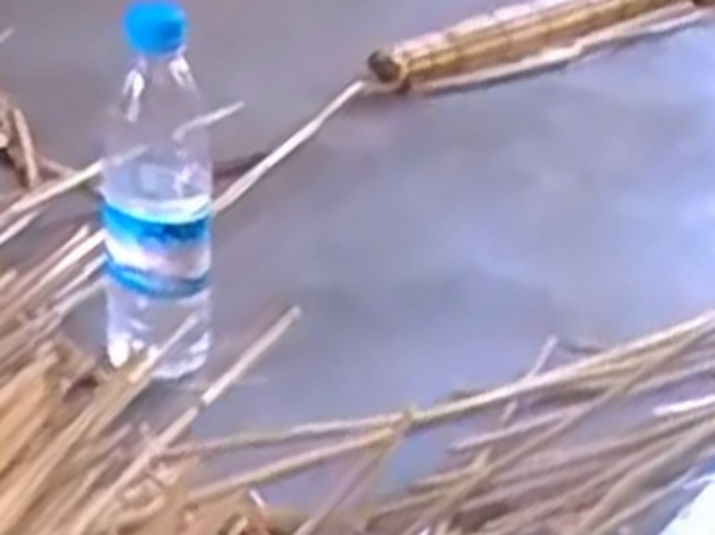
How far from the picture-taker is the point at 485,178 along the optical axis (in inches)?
48.76

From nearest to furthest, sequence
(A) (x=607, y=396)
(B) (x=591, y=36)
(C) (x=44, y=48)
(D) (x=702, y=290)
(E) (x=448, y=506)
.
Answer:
(E) (x=448, y=506)
(A) (x=607, y=396)
(D) (x=702, y=290)
(B) (x=591, y=36)
(C) (x=44, y=48)

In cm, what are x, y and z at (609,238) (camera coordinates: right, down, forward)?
(18.3, -2.0, 117.5)

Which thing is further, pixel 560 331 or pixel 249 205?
pixel 249 205

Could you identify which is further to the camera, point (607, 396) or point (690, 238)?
point (690, 238)

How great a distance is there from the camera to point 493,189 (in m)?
1.231

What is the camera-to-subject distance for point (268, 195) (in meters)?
1.170

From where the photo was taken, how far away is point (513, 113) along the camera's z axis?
4.426ft

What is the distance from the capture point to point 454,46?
1.400 metres

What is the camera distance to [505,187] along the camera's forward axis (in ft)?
4.043

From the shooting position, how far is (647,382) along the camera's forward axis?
0.979 metres

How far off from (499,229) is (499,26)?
312 mm

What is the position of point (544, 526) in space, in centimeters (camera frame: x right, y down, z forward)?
(9.3, 12.9, 78.7)

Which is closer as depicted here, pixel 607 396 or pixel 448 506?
pixel 448 506

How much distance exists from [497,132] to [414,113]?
0.071 metres

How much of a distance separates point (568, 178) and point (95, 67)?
0.793 meters

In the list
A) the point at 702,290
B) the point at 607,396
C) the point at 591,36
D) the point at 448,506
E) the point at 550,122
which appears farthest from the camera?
the point at 591,36

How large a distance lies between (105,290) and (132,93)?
0.432 ft

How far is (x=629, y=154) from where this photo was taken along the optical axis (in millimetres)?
1316

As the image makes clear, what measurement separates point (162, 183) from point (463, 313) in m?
0.259

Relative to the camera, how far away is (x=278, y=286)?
1124 millimetres

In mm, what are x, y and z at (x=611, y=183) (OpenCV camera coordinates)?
(197, -64, 1262)

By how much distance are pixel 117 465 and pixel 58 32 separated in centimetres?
114.6
